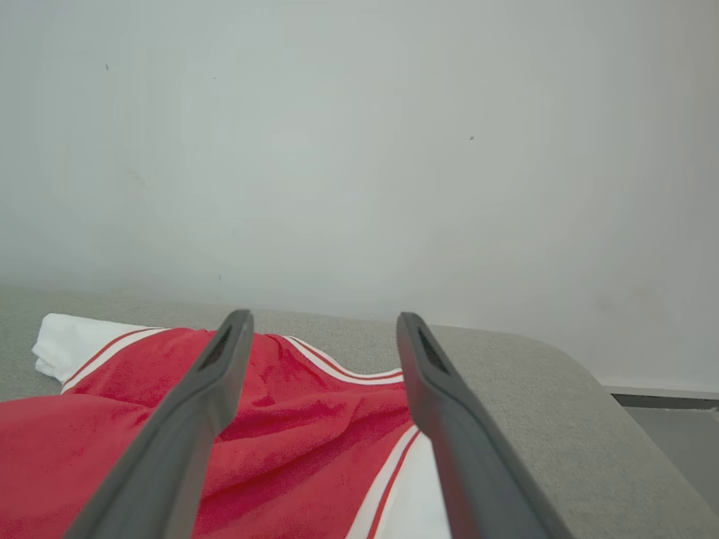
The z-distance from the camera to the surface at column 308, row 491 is 21.6 cm.
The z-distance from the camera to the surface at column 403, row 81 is 52.2 cm.
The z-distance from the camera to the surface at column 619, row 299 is 72.4 cm.
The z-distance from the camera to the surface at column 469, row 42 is 50.3 cm.
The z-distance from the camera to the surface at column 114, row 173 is 55.9 cm.
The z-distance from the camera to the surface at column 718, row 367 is 82.6 cm.
